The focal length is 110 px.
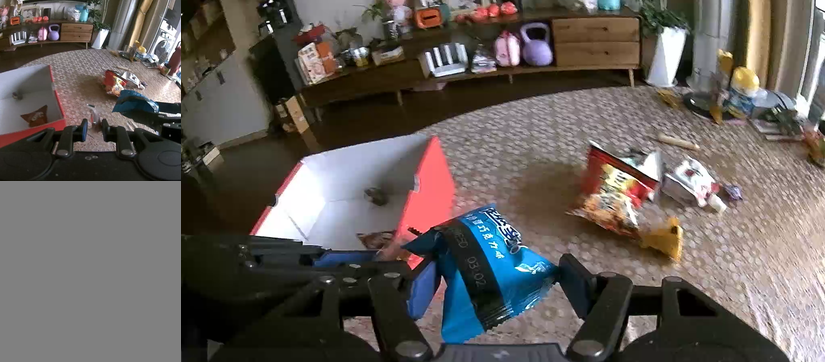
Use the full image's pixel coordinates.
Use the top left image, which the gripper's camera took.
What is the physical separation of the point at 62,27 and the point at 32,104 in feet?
4.782

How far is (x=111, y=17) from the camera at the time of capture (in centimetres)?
162.0

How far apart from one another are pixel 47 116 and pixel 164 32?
2.270m

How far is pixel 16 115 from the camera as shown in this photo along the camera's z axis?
0.292 m

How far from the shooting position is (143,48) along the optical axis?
661 mm

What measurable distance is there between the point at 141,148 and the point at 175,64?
888 millimetres

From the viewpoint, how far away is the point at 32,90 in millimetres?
365

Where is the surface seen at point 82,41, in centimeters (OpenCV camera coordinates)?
(-13.0, -81.2, 167.0)

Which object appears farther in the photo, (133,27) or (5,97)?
(133,27)

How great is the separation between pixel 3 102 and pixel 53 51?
1.458m

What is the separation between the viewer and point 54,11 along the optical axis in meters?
1.435

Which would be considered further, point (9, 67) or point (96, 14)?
point (96, 14)

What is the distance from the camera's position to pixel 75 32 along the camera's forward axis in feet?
4.974

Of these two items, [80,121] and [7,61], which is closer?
[80,121]

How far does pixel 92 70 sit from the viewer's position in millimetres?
534

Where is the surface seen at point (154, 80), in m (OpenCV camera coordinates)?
(0.395, -0.068, 0.596)

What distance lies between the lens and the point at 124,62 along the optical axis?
667 mm

